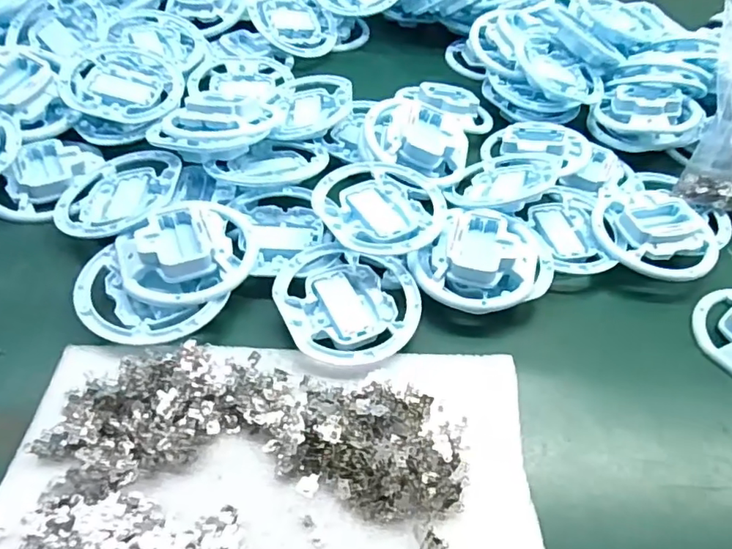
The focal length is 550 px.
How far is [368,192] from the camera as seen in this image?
46.8 centimetres

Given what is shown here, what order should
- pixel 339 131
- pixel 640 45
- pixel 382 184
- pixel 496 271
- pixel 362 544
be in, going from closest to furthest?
pixel 362 544
pixel 496 271
pixel 382 184
pixel 339 131
pixel 640 45

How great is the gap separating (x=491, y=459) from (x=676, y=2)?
2.831ft

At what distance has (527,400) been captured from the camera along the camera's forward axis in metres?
0.39

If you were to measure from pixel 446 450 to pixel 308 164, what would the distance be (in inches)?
11.21

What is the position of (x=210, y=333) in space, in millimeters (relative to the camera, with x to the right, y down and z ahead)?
(-109, 42, 395)

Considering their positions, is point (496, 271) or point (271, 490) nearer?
point (271, 490)

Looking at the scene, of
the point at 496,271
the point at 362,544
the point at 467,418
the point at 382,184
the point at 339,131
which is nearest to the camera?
the point at 362,544

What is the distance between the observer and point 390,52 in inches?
28.21

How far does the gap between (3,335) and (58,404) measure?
0.09 metres

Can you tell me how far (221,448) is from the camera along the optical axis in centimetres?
33.8

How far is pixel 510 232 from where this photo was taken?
43.5 centimetres

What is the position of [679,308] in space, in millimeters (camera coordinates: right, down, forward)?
(262, 29, 452)

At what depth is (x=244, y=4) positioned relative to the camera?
2.210ft

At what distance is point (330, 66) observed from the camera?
674mm

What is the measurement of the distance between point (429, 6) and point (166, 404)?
1.875ft

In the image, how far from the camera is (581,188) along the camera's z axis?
1.750ft

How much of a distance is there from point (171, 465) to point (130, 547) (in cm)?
4.7

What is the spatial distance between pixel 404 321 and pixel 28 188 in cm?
34.3

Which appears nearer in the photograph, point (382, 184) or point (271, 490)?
point (271, 490)

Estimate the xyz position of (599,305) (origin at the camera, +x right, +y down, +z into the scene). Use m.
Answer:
(0.196, 0.026, 0.456)

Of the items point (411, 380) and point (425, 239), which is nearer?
point (411, 380)

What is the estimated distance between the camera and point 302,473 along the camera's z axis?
0.33m
